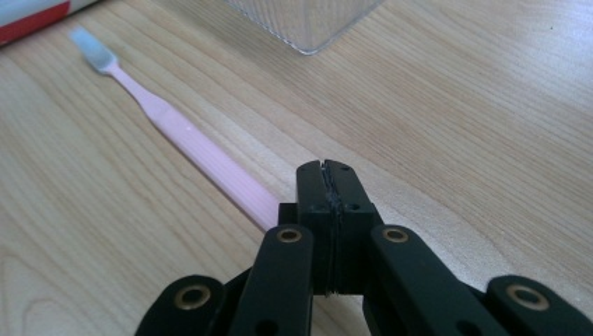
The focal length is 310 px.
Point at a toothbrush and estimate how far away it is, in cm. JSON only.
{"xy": [241, 188], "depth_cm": 13.3}
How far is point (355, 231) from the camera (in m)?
0.074
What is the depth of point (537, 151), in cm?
12.6
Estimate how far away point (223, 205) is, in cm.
13.0
